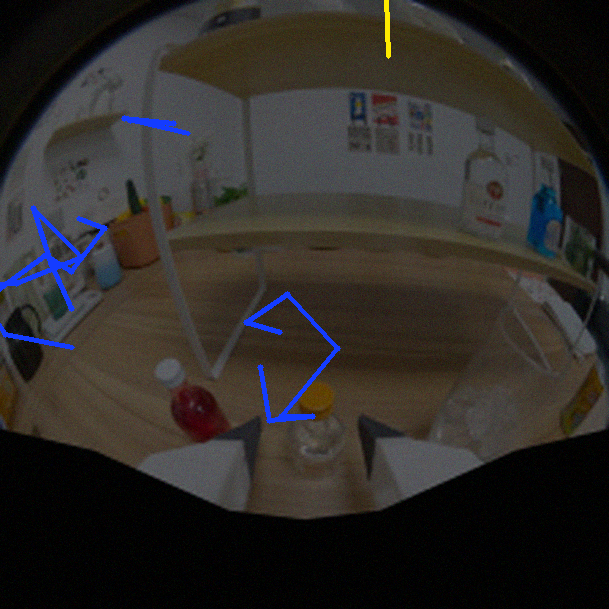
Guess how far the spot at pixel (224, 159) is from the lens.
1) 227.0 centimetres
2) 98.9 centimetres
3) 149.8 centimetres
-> 3
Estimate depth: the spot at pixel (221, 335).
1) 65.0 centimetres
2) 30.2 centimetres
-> 2
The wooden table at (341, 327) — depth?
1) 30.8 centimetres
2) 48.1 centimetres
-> 1
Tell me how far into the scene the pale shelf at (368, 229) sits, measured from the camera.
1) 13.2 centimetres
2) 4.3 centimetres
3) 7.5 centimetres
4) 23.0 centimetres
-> 1
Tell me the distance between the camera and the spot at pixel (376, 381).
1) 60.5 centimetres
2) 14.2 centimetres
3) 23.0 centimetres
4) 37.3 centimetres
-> 3
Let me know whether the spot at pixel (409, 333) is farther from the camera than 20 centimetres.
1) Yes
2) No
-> 1
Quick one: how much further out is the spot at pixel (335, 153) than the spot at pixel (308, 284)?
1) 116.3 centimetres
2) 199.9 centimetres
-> 1
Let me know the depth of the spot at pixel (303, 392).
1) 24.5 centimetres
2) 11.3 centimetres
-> 2
